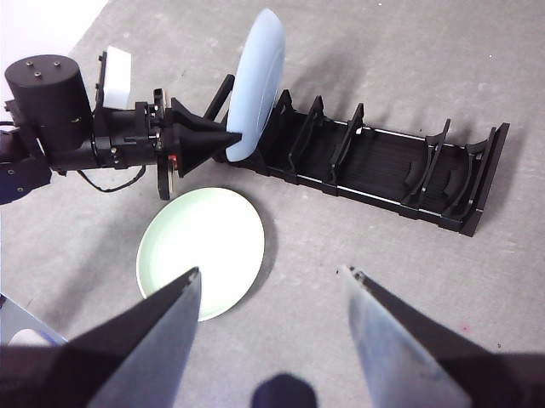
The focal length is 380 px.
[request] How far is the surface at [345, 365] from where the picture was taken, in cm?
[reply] Maybe 46.1cm.
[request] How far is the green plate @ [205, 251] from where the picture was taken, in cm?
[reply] Maybe 57.6cm.
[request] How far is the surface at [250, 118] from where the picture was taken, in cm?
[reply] Maybe 45.2cm.
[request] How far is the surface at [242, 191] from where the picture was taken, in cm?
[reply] Maybe 60.5cm.
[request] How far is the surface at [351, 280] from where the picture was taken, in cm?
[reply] Maybe 12.4cm.
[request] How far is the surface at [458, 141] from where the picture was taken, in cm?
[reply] Maybe 53.6cm.
